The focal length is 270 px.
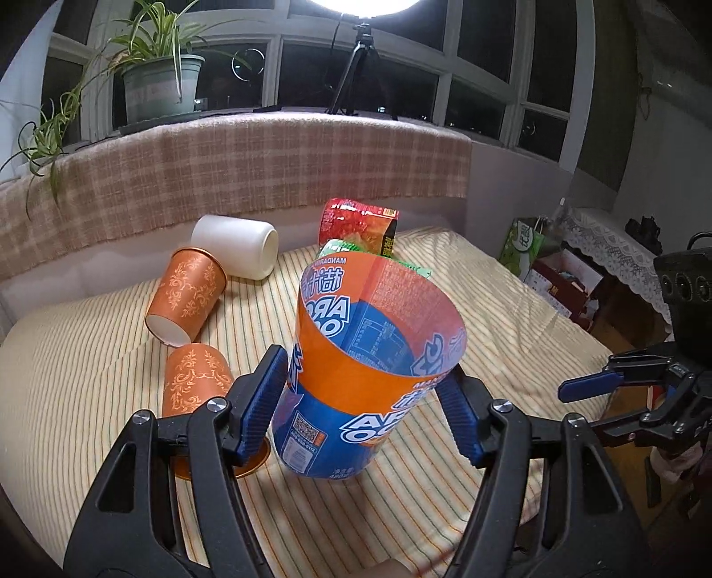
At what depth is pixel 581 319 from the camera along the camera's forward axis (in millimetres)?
551

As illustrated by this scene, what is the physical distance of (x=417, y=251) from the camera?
1.353 ft

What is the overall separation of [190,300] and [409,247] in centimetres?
32.1

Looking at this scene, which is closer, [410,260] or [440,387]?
[440,387]

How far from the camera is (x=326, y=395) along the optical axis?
0.087 meters

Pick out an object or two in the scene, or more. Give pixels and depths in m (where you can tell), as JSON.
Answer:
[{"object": "plaid-covered ledge", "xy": [267, 165], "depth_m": 0.322}, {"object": "potted plant", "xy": [160, 85]}, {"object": "white cup", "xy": [236, 247], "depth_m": 0.286}]

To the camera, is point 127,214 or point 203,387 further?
point 127,214

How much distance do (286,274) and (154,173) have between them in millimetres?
222

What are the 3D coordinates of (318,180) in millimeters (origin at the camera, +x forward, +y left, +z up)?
(371, 55, 145)

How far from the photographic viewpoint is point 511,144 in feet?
5.084

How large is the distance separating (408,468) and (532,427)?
134 millimetres

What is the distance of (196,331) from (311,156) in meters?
0.265

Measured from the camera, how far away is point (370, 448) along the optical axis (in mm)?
107

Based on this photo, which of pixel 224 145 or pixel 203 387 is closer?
pixel 203 387

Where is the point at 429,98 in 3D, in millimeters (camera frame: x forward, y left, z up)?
(1178, -384, 976)

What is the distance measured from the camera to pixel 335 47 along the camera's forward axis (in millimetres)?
822

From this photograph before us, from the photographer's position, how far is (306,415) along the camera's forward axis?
0.316 feet

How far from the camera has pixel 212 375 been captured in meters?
0.151
